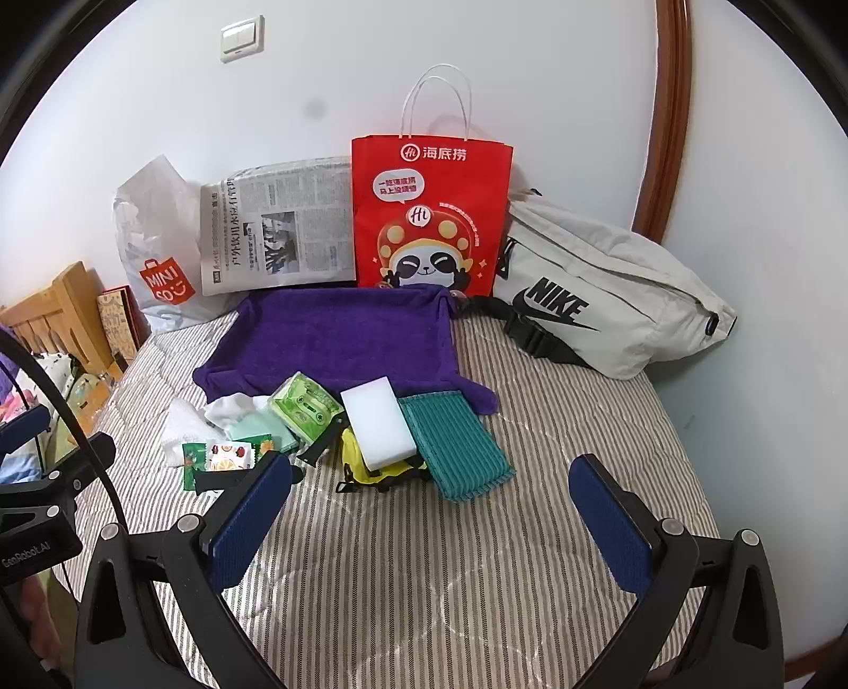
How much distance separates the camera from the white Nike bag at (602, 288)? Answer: Approx. 39.4 centimeters
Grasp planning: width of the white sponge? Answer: Approx. 5.0 centimeters
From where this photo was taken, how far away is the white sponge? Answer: Approx. 29.8 centimeters
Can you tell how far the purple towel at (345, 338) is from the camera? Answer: Approx. 46.7 centimeters
